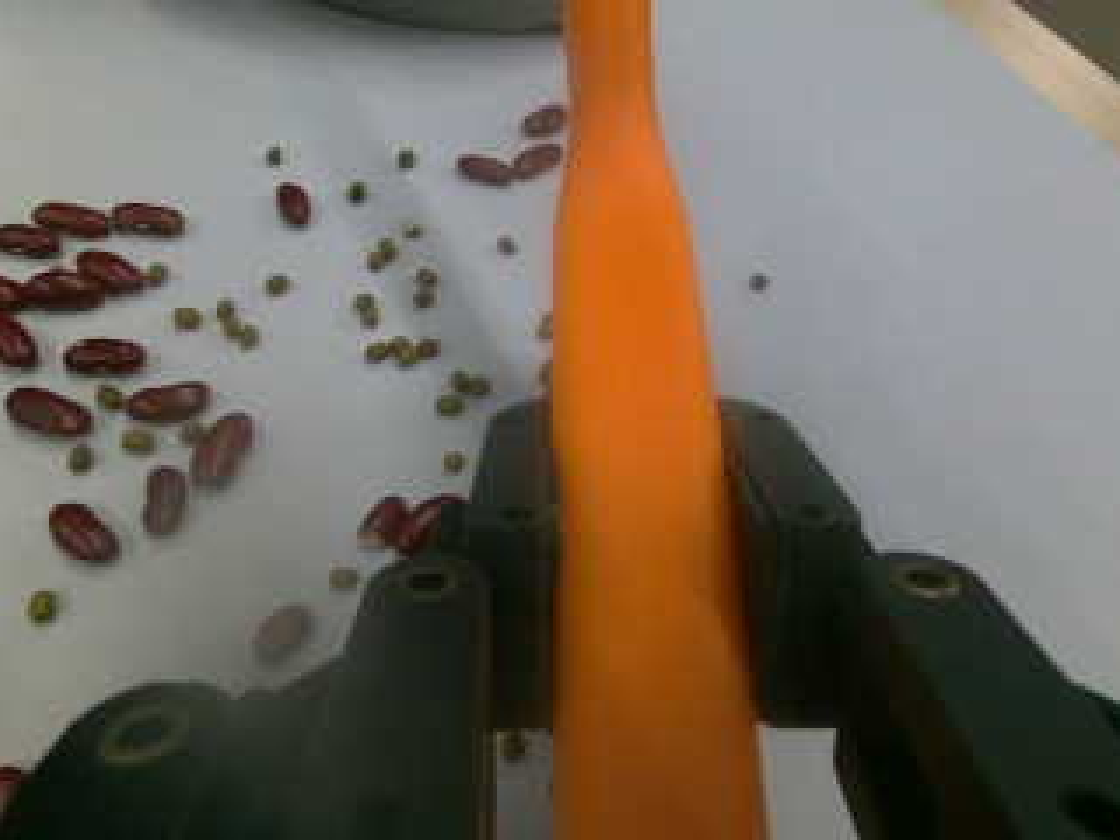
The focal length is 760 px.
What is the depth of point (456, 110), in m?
0.233
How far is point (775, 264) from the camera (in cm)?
21.8
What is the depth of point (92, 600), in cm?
13.6
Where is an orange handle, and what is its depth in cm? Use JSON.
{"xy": [638, 435], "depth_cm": 8.7}
